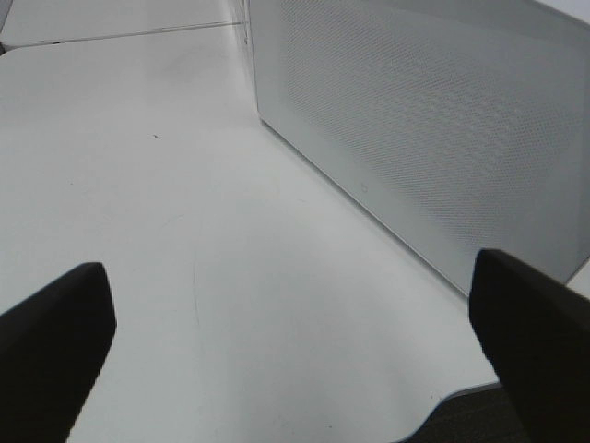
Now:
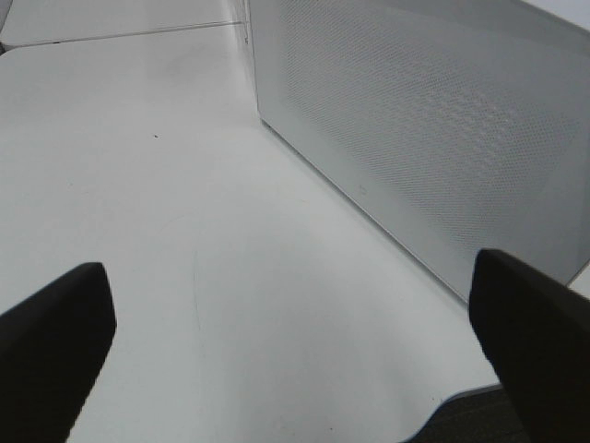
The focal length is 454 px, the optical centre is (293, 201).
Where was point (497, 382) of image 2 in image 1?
[497, 381]
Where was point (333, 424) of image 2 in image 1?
[335, 422]
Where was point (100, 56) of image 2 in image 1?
[99, 56]
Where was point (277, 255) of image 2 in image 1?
[279, 254]
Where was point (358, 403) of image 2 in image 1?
[360, 402]
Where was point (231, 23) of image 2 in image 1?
[231, 23]
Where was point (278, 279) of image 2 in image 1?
[280, 278]
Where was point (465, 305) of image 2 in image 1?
[466, 304]
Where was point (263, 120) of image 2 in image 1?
[262, 120]
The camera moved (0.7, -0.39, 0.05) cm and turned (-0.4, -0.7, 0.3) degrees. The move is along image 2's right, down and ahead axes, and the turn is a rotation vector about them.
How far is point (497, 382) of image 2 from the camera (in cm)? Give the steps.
In image 1: (497, 381)
Lens distortion: small
Corrected for the turn = (497, 381) rotated by (0.4, 0.7, -0.3) degrees = (504, 377)
Disparity in x = 504 − 497 = 7 px, too small to triangulate
Depth ≈ 36.3 cm
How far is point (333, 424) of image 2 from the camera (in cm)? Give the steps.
In image 1: (335, 422)
Lens distortion: small
Corrected for the turn = (335, 422) rotated by (0.4, 0.7, -0.3) degrees = (342, 418)
Disparity in x = 342 − 333 = 9 px, too small to triangulate
Depth ≈ 34.4 cm
